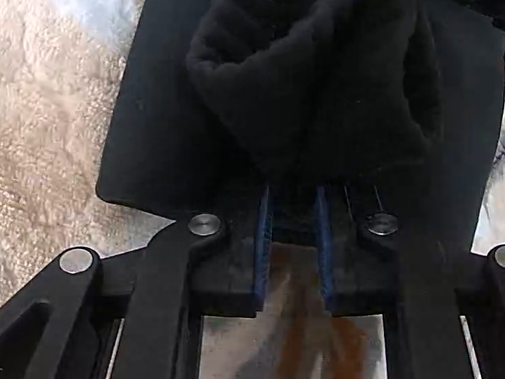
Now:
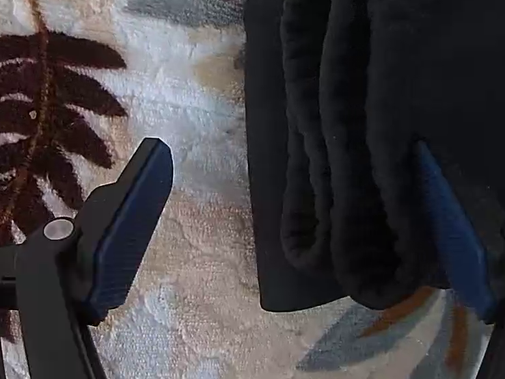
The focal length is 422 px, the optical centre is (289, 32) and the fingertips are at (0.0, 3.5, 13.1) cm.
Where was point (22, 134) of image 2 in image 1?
out of view
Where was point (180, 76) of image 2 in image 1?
out of view
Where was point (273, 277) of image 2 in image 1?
[113, 147]
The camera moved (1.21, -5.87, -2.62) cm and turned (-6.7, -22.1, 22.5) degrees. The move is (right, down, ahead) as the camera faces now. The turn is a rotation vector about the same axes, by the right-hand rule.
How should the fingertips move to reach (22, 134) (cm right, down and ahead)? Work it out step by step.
In image 1: out of view, so can't triangulate
Estimated depth ≈ 11.4 cm
Right of the camera ≈ -8.7 cm
Down from the camera ≈ 3.3 cm
From the fingertips = (right, down, depth) − fingertips = (-8.7, 3.3, 11.4) − (0.0, 3.5, 13.1) = (-8.7, -0.2, -1.7) cm
Between the fingers? no
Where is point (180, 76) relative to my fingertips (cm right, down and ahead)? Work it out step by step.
In image 1: out of view, so can't triangulate
Estimated depth ≈ 14.4 cm
Right of the camera = (x − centre x) × depth / focal length = (180 − 289) × 14.4 / 422 = -3.7 cm
Down from the camera = (y − centre y) × depth / focal length = (76 − 32) × 14.4 / 422 = 1.5 cm
From the fingertips = (right, down, depth) − fingertips = (-3.7, 1.5, 14.4) − (0.0, 3.5, 13.1) = (-3.7, -2.0, 1.3) cm
Between the fingers? no
